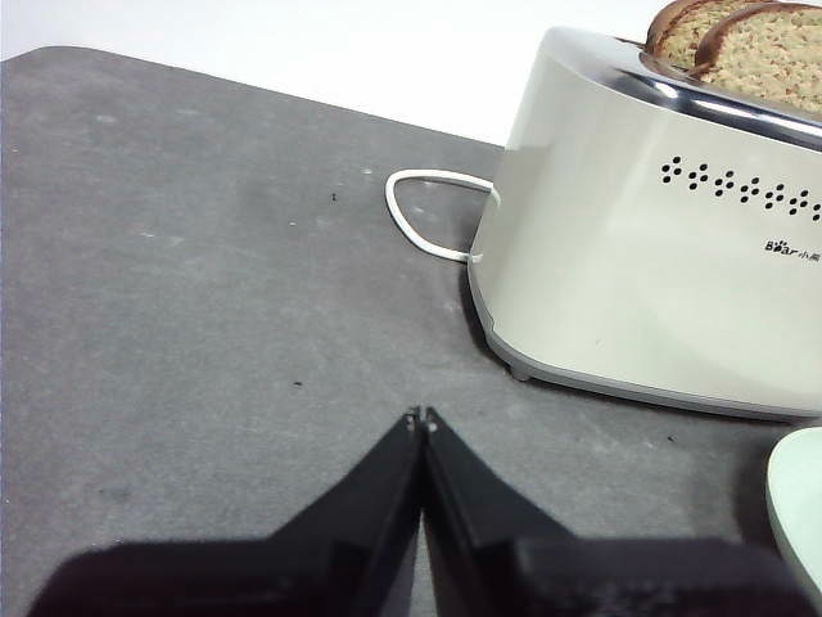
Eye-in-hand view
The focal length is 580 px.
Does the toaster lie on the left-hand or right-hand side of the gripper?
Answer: I'm going with right.
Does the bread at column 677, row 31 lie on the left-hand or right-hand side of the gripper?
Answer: I'm going with right.
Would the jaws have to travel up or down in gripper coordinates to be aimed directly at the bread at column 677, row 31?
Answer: It's up in the gripper's frame.
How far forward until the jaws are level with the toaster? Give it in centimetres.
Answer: About 16.9 cm along the axis.
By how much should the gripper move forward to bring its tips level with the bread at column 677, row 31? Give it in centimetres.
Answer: 25.4 cm from the fingertips.
